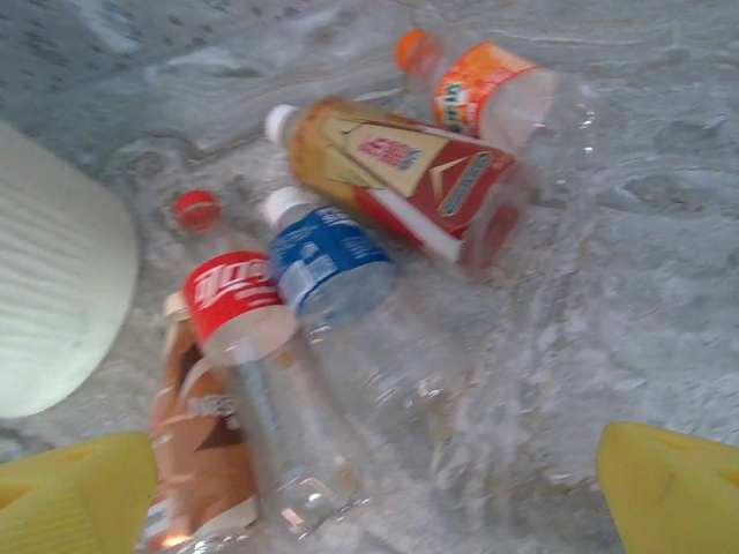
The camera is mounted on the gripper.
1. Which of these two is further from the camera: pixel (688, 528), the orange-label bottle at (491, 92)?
the orange-label bottle at (491, 92)
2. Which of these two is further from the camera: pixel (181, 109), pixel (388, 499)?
pixel (181, 109)
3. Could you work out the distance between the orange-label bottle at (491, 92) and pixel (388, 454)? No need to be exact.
211 mm
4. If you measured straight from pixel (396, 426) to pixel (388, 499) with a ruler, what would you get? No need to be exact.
39 mm
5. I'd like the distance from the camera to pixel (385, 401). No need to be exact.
270 mm
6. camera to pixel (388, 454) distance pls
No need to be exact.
259 mm
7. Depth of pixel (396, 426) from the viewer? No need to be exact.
263 mm
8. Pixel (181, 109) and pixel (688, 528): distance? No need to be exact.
480 mm
